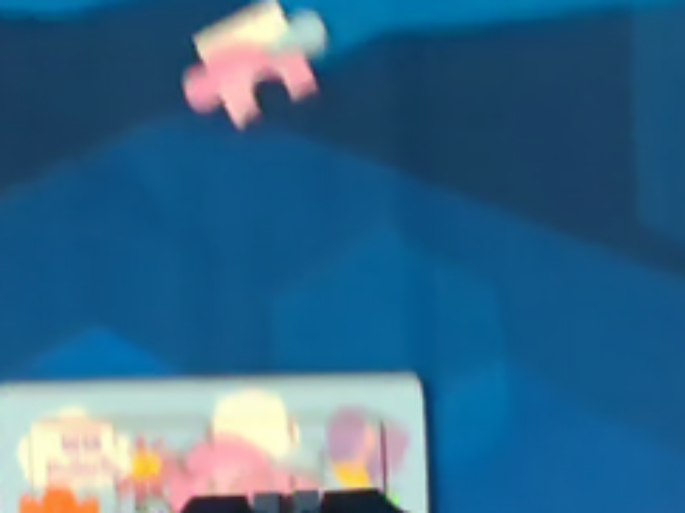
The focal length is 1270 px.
How distant is the surface at <410, 29> from the puzzle at pixel <210, 455>?
0.162 m
